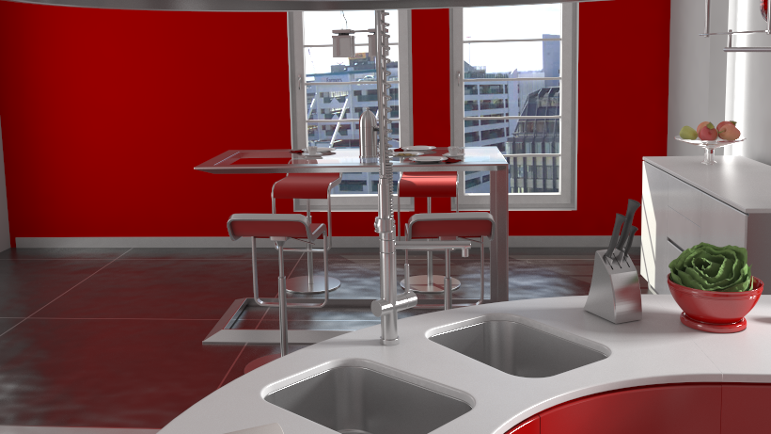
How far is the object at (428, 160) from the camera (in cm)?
457.0
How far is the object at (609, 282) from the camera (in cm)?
224.9
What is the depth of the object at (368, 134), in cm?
482.4
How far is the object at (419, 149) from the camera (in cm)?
508.8
